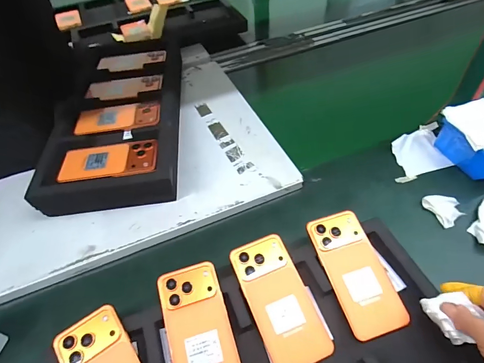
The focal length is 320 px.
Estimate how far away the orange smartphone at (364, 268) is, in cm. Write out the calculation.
Opposite edges: (329, 215), (384, 334)
Actual span parallel to the image plane ≈ 17.8 cm
Span in the image = sqrt((384 - 329)^2 + (334 - 215)^2) = 131 px
Depth = focal length * actual span / span in the image = 320 * 17.8 / 131 = 43.5 cm
